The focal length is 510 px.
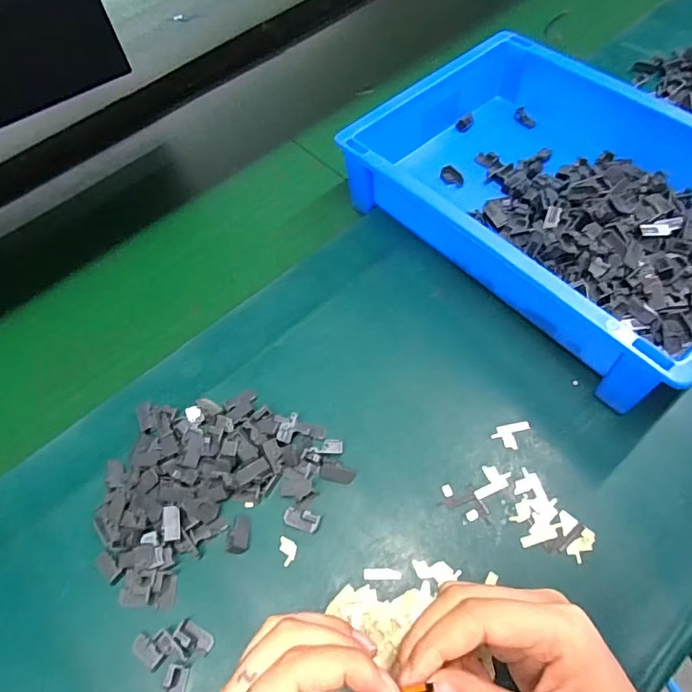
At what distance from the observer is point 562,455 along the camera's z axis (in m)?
0.34

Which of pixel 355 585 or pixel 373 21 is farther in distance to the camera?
pixel 373 21

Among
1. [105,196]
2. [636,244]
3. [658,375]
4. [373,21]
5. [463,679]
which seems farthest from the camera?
[373,21]

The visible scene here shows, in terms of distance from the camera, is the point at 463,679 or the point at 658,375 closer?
the point at 463,679

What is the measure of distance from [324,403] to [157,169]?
0.33 metres

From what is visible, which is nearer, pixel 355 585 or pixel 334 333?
pixel 355 585

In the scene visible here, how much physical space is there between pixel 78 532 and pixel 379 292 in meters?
0.27

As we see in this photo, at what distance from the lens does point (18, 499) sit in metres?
0.34

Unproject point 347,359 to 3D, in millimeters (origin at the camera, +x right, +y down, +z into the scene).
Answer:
(1, 10, 375)

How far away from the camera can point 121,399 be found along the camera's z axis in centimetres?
36.7

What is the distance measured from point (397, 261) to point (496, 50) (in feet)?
0.74

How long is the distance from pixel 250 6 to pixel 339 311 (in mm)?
501

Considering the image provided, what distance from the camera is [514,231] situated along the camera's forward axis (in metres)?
0.40

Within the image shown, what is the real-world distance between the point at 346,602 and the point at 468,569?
0.08 meters

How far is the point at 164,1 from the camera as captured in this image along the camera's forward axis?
69.2 cm

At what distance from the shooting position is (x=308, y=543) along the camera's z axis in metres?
0.32

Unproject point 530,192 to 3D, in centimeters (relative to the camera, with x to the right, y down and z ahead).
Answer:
(15.4, -12.8, 42.3)

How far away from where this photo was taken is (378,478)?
1.094ft

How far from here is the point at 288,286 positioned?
1.342ft

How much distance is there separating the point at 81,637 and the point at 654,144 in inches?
21.53

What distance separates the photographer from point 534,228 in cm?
39.5

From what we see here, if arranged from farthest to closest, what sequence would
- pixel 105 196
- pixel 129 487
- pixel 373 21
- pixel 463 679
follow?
pixel 373 21
pixel 105 196
pixel 129 487
pixel 463 679

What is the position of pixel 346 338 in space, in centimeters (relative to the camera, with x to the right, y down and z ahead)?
(0.0, -0.6, 38.4)
